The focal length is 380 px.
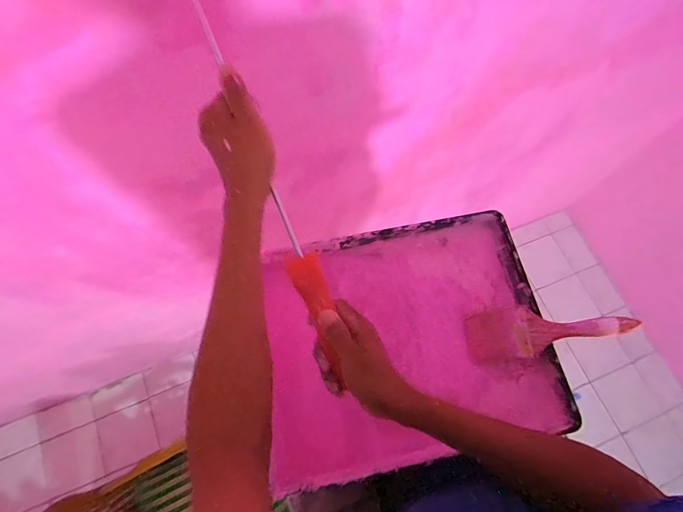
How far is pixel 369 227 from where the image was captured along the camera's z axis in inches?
58.63

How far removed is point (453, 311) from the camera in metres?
0.503

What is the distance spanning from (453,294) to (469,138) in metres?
0.942

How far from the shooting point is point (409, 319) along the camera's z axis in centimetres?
50.8

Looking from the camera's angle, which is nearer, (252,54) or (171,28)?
(171,28)

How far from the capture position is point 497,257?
0.506 meters

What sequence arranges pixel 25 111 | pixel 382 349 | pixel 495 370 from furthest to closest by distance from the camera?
pixel 25 111
pixel 495 370
pixel 382 349

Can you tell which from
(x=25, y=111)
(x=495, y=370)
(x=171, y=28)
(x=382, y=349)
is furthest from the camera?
(x=25, y=111)

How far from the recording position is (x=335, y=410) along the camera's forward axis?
0.481 metres

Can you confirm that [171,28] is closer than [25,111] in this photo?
Yes

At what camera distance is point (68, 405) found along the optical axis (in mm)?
2021

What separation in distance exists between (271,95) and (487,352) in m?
0.601

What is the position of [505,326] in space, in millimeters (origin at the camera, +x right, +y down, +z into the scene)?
(206, 88, 476)

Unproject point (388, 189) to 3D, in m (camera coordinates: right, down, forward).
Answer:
(0.172, -0.240, 1.374)

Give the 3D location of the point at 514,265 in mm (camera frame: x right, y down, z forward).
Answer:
(226, 13, 494)

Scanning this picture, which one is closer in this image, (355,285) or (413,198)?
(355,285)

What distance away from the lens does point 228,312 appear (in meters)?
0.337

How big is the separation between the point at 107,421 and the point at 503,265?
2.399m

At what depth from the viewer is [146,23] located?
1.655 feet

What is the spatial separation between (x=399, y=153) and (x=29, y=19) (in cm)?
93.2

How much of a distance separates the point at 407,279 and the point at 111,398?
220.2 centimetres

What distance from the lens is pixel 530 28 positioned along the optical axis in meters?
0.974

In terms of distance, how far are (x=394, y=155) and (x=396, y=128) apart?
17.8 cm
